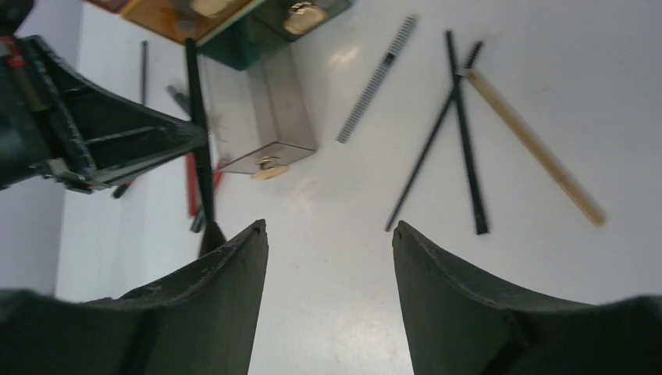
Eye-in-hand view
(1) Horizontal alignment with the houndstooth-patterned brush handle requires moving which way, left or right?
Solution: Right.
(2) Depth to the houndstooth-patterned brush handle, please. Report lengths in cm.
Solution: 30.7 cm.
